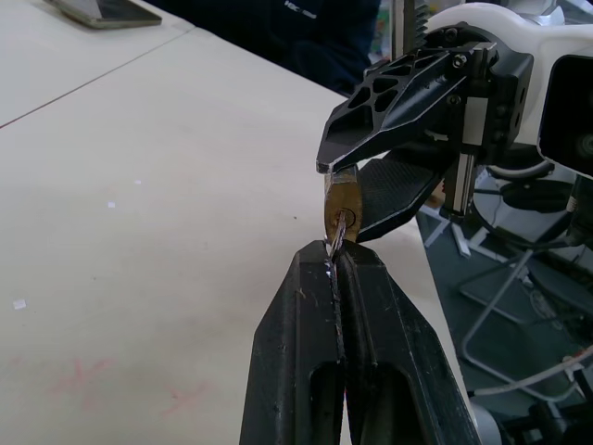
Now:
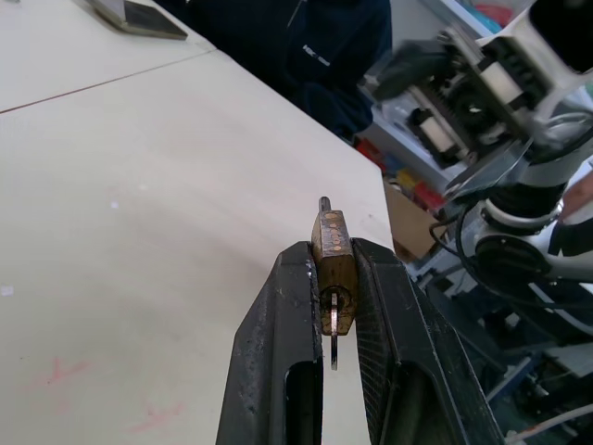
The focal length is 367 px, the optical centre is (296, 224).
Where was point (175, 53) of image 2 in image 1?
[152, 40]
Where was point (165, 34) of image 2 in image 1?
[138, 22]
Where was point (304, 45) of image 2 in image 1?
[285, 1]
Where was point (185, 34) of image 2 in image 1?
[160, 18]
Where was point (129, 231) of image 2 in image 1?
[128, 229]
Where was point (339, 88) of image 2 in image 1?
[330, 40]
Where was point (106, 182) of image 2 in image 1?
[98, 185]
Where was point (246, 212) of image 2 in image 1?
[247, 188]
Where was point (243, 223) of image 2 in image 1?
[244, 200]
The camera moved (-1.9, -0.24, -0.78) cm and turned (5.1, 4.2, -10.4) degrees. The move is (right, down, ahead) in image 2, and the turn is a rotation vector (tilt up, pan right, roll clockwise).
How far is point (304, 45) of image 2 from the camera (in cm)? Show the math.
Match in image 1: (285, 1)
Lens distortion: small
Without the rotation = (285, 1) rotated by (-5.1, -4.2, 10.4) degrees = (295, 42)
Shift in x = 295 - 304 = -9 px, too small to triangulate
Depth by eye: about 77.8 cm
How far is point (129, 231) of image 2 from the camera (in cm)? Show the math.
Match in image 1: (128, 229)
Lens distortion: small
Without the rotation = (128, 229) rotated by (-5.1, -4.2, 10.4) degrees = (93, 228)
Shift in x = 93 - 129 = -36 px
Pixels from centre = 93 - 296 = -203 px
Depth = (focal length * move right - pixels from centre * move ahead) / shift = (367 * (-1.9) - (-203) * (-0.78)) / (-36) = (-697.3 - 158.34) / (-36) = -855.64 / (-36) = 23.8 cm
